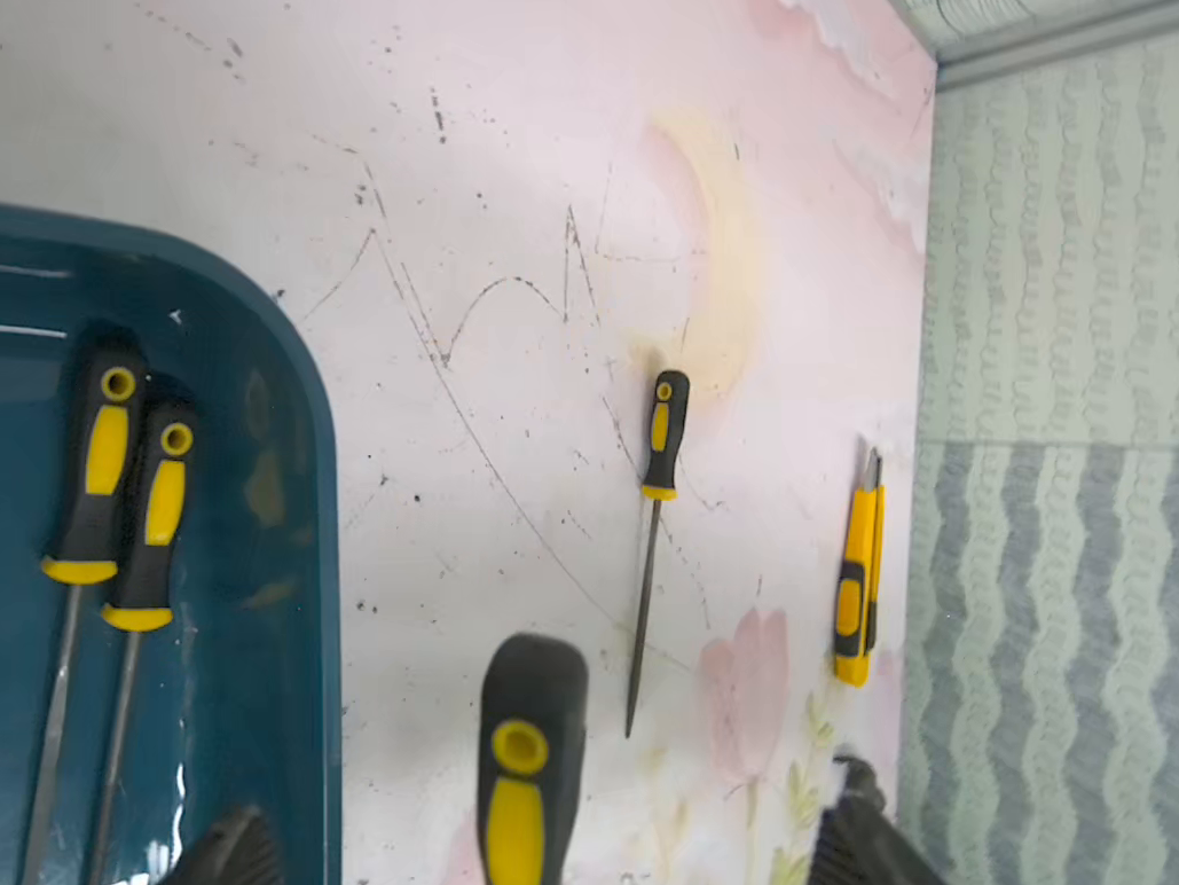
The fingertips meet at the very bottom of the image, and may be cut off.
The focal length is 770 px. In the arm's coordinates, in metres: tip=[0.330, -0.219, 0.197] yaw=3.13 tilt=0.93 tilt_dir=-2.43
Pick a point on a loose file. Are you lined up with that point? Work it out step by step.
Loose file: at (662, 437)
Where the gripper would land, going straight down: (105, 639)
Offset right in the picture ≈ 0.246 m
Offset up in the picture ≈ 0.063 m
Picture right, in the arm's axes = (cos(yaw), sin(yaw)) = (cos(3.13), sin(3.13)) = (-1.000, 0.012)
Picture up, in the arm's axes = (-sin(yaw), cos(yaw)) = (-0.012, -1.000)
Move = offset right × picture right + offset up × picture up = 0.246 × (-1.000, 0.012) + 0.063 × (-0.012, -1.000) = (-0.247, -0.060) m
Target = tip + move = (0.330, -0.219) + (-0.247, -0.060) = (0.083, -0.279) m
Length of the move = √((-0.247)² + (-0.060)²) = 0.254 m
Lined up (within 0.02 m)? 0.254 ≥ 0.02, so no
